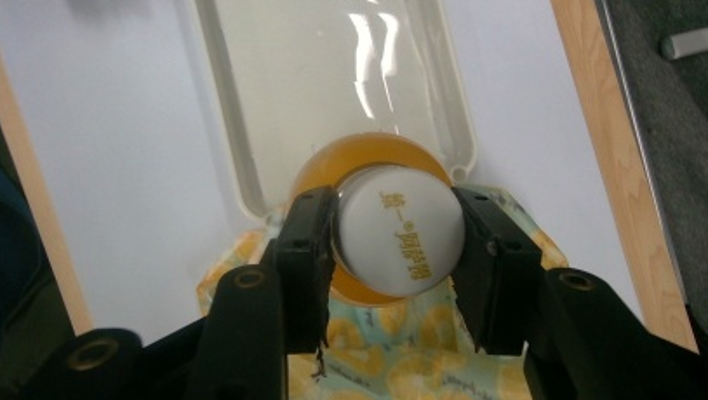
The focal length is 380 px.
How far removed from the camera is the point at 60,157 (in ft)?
0.995

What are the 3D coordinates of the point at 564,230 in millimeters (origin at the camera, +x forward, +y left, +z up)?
(385, -215, -31)

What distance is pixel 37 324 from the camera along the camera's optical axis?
35.9cm

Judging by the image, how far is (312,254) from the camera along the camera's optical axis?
7.5cm

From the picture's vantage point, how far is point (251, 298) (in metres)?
0.066

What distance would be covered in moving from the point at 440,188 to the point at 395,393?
23.1 centimetres

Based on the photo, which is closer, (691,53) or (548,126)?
(548,126)

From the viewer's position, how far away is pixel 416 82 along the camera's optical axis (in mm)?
356

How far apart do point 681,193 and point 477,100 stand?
108.5 cm

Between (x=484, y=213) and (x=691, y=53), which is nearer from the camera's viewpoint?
(x=484, y=213)

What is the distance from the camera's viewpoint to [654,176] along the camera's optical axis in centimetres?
107.0

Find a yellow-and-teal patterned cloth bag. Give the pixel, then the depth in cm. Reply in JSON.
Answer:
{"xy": [402, 366], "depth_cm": 28.7}

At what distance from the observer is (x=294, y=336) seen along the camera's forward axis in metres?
0.079

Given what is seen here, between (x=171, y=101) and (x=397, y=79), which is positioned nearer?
(x=171, y=101)

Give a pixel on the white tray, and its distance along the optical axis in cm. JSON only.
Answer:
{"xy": [220, 106], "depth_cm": 30.2}

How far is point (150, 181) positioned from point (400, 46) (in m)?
0.253

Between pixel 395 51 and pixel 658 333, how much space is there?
0.424 metres

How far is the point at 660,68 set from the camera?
108.2cm

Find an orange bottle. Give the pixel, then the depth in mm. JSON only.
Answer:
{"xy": [367, 173], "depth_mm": 95}

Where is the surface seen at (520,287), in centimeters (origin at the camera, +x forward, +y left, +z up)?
(7.7, -3.4, -1.8)
